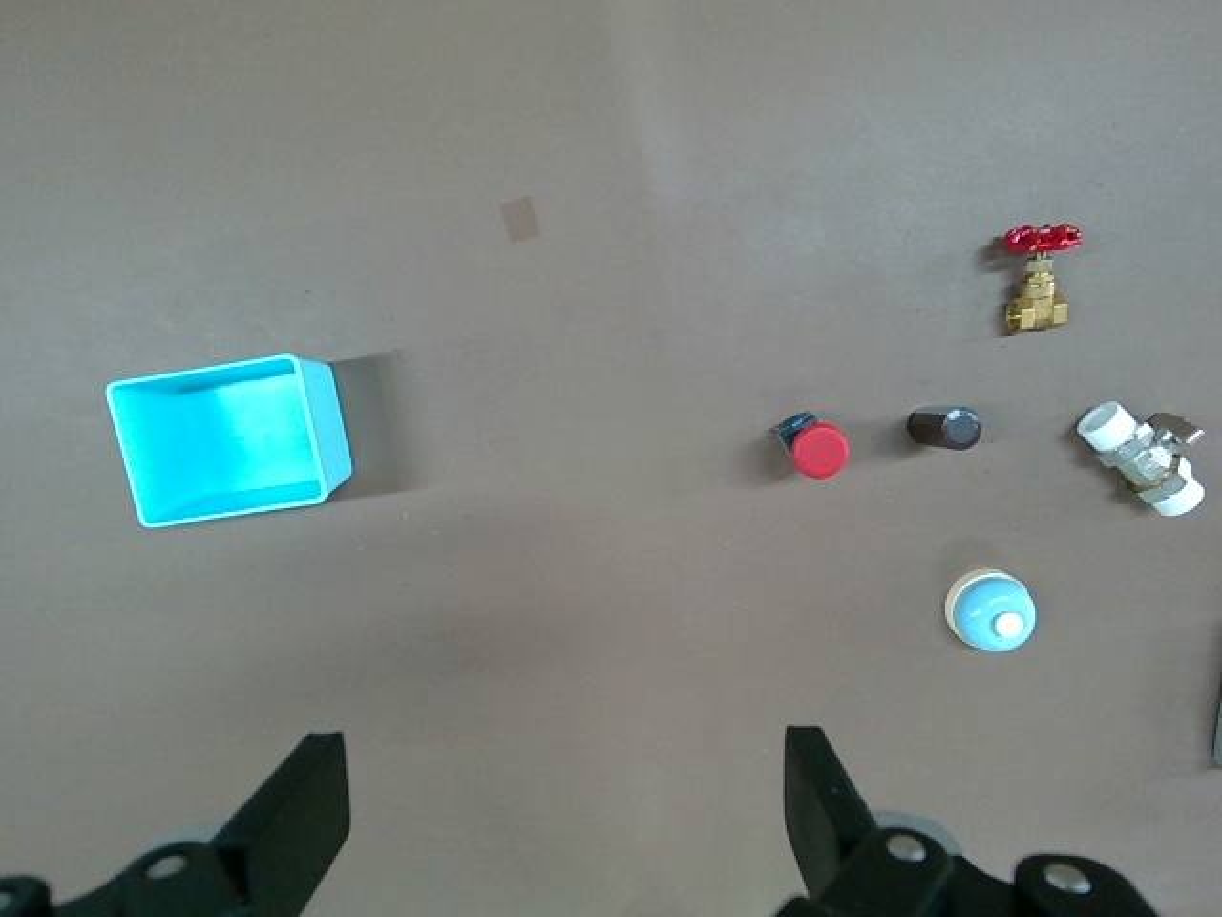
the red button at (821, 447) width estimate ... 3.9 centimetres
